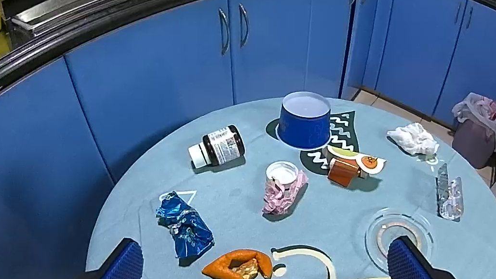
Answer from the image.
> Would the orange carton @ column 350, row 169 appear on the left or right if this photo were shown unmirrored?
right
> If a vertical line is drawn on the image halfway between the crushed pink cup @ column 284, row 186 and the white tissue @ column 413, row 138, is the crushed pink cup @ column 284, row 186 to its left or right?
left
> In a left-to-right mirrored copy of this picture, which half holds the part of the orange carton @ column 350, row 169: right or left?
left
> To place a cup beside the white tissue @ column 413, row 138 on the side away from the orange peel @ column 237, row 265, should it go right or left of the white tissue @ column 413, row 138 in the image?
right
